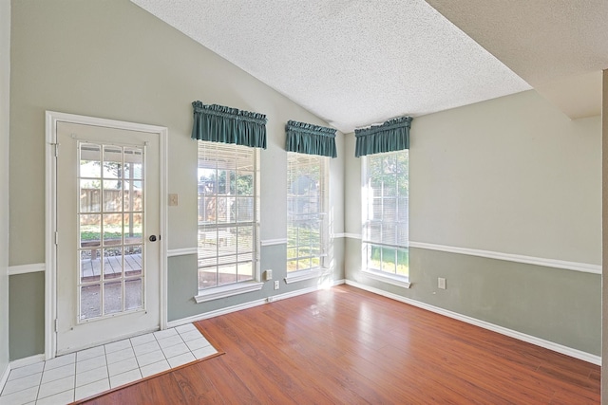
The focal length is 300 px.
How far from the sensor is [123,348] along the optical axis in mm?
2680

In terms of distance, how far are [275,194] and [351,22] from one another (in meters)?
2.13

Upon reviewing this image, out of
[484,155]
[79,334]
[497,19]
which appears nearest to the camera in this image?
[497,19]

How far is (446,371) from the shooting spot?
2.35 meters

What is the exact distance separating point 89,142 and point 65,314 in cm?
153

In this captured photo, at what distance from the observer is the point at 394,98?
3.47 metres

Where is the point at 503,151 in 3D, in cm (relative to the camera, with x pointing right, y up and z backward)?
(201, 52, -301)

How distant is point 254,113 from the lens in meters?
3.65

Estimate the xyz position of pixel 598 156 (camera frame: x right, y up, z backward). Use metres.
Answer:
(2.43, 0.38, -2.47)

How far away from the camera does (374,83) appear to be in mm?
3289

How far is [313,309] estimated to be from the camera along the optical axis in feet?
12.0

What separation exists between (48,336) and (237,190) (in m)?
2.16

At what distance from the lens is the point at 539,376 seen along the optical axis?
229cm

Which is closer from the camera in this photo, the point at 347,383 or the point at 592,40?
the point at 592,40

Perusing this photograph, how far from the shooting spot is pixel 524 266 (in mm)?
2893

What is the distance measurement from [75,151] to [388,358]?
10.7ft

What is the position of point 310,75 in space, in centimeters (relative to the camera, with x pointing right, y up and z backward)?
(7, 146, -342)

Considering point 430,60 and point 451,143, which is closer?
point 430,60

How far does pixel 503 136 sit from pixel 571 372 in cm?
212

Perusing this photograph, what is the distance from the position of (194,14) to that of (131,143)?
4.54 ft

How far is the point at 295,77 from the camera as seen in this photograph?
3.52 meters

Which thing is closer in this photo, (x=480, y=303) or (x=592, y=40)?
(x=592, y=40)

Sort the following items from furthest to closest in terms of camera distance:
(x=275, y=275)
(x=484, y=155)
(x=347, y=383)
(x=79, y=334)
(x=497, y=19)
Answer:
(x=275, y=275) > (x=484, y=155) > (x=79, y=334) > (x=347, y=383) > (x=497, y=19)
